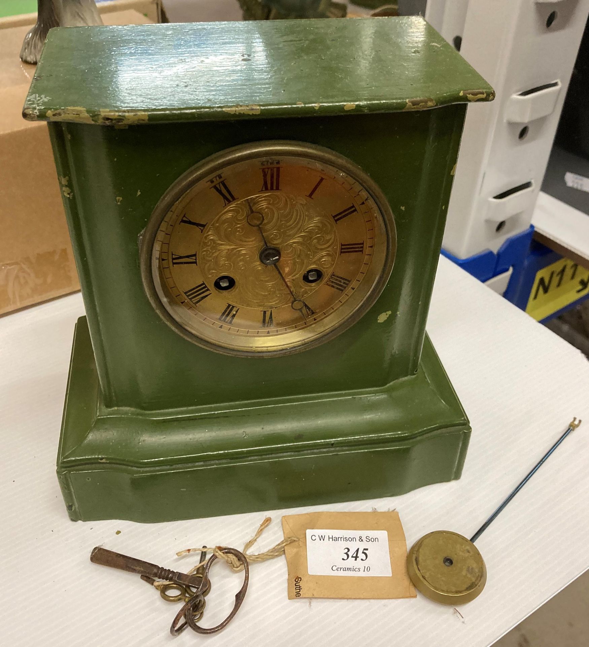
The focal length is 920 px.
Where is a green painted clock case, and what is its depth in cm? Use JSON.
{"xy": [198, 394], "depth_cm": 44.2}
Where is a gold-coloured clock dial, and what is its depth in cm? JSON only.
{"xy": [268, 249], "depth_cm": 39.7}
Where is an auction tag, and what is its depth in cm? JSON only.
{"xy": [347, 556], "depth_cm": 43.9}
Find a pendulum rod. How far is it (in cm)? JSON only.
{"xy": [526, 479], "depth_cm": 47.2}
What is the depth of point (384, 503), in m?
0.466
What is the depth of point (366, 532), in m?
0.448
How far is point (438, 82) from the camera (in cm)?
37.2
